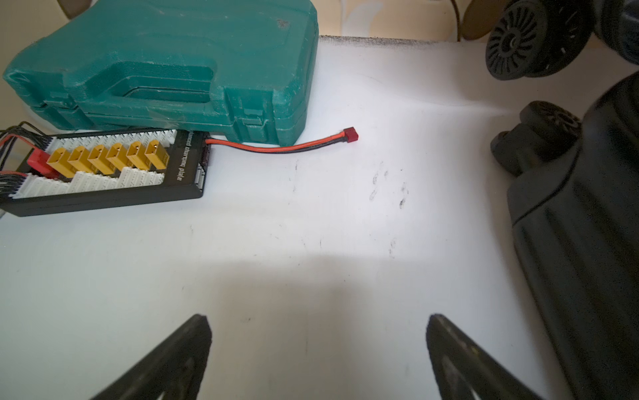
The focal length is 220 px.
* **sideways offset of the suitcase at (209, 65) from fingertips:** Left 3.7 in.
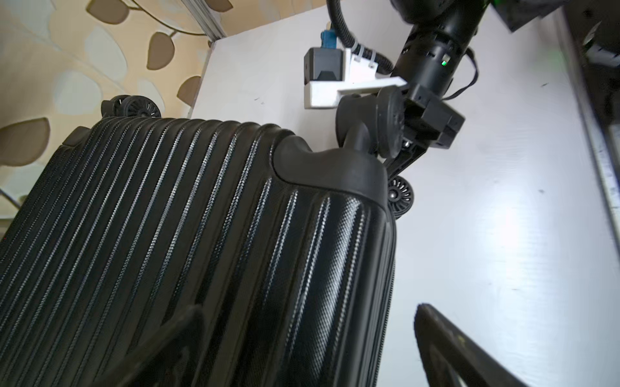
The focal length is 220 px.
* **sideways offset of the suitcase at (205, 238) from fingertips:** Left 2.8 in.
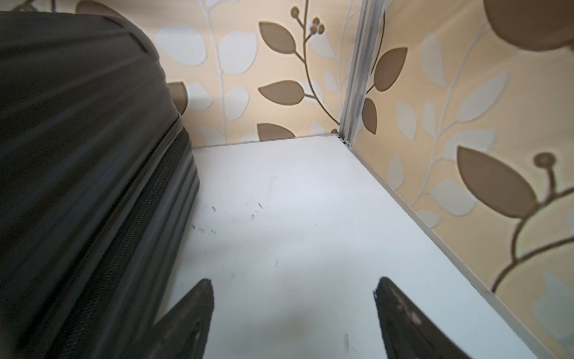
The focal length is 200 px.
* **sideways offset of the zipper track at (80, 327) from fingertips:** Left 4.6 in.
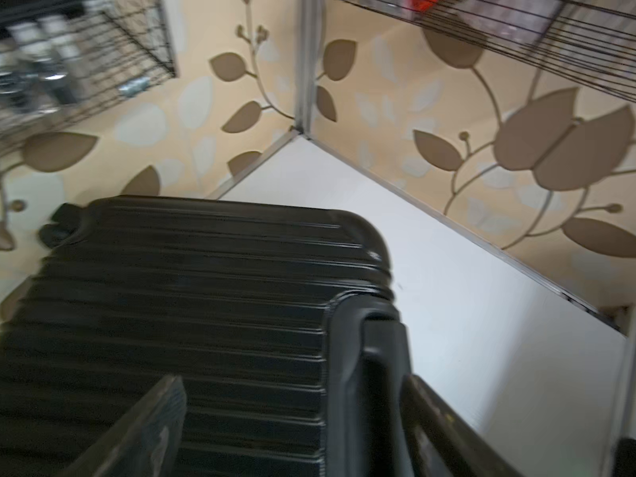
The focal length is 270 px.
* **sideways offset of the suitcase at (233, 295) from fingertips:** Left 2.1 in.
